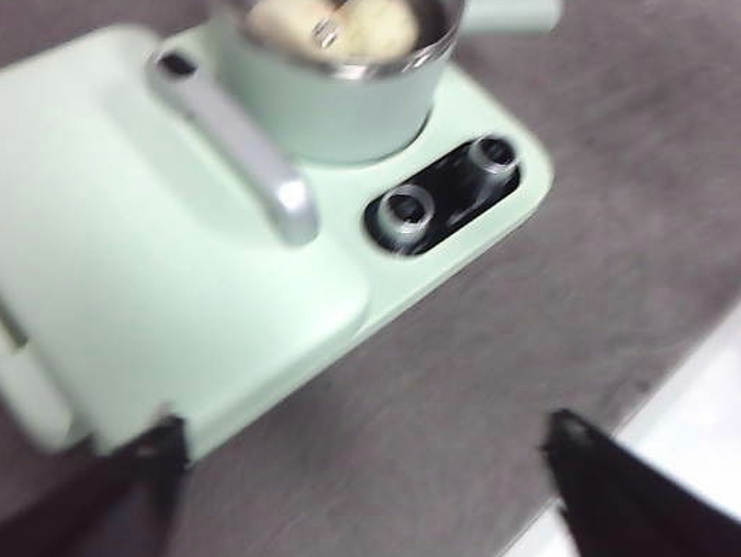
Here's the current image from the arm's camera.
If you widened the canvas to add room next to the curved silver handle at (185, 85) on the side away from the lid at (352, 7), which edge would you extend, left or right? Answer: left
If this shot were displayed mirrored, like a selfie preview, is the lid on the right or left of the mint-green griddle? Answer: left
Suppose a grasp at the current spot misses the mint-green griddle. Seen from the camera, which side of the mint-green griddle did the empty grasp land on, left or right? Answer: right
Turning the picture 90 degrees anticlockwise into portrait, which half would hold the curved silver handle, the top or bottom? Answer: bottom
